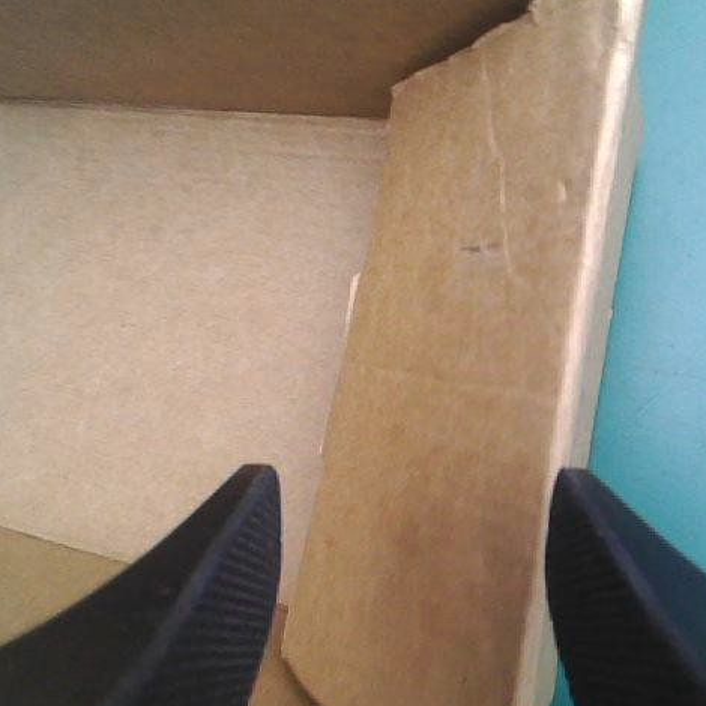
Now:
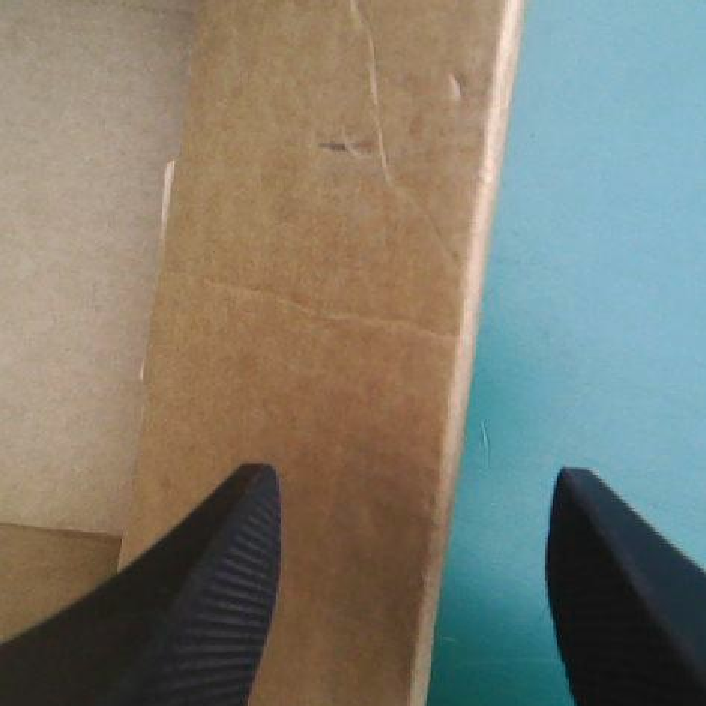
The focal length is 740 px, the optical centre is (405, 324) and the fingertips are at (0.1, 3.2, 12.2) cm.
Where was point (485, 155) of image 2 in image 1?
[585, 243]
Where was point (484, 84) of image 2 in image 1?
[584, 186]
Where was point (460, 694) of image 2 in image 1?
out of view
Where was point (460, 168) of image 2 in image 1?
[564, 256]
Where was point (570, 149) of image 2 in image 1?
out of view
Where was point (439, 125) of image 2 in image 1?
[549, 223]
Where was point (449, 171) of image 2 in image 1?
[556, 259]
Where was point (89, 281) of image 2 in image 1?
[289, 378]
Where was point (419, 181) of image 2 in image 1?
[533, 269]
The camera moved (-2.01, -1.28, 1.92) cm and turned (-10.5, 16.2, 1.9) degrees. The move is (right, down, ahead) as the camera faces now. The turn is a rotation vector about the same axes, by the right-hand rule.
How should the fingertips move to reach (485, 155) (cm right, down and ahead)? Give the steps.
Match in image 1: (585, 243)
Lens distortion: small
Without the rotation = (585, 243) rotated by (10.5, -16.2, -1.9) degrees = (369, 102)
Parallax in x = 369 - 485 = -116 px
Pixels from centre = 369 - 405 = -36 px
Depth = (focal length * move right - pixels from centre * move ahead) / parallax = (740 * (-2.01) - (-36) * 1.92) / (-116) = (-1487.4 - (-69.12)) / (-116) = -1418.28 / (-116) = 12.2 cm
Right of the camera = (x - centre x) * depth / focal length = (485 - 405) * 12.2 / 740 = 1.3 cm
Down from the camera = (y - centre y) * depth / focal length = (155 - 324) * 12.2 / 740 = -2.8 cm
Offset = (right, down, depth) - fingertips = (1.3, -2.8, 12.2) - (0.1, 3.2, 12.2) = (1.2, -6.0, 0.0) cm
Between the fingers? no
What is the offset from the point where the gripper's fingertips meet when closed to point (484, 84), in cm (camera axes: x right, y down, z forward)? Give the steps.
Match in image 1: (584, 186)
Lens distortion: small
Without the rotation = (584, 186) rotated by (10.5, -16.2, -1.9) degrees = (367, 42)
Parallax in x = 367 - 484 = -117 px
Pixels from centre = 367 - 405 = -38 px
Depth = (focal length * move right - pixels from centre * move ahead) / parallax = (740 * (-2.01) - (-38) * 1.92) / (-117) = (-1487.4 - (-72.96)) / (-117) = -1414.44 / (-117) = 12.1 cm
Right of the camera = (x - centre x) * depth / focal length = (484 - 405) * 12.1 / 740 = 1.3 cm
Down from the camera = (y - centre y) * depth / focal length = (84 - 324) * 12.1 / 740 = -3.9 cm
Offset = (right, down, depth) - fingertips = (1.3, -3.9, 12.1) - (0.1, 3.2, 12.2) = (1.2, -7.1, -0.1) cm
Between the fingers? no
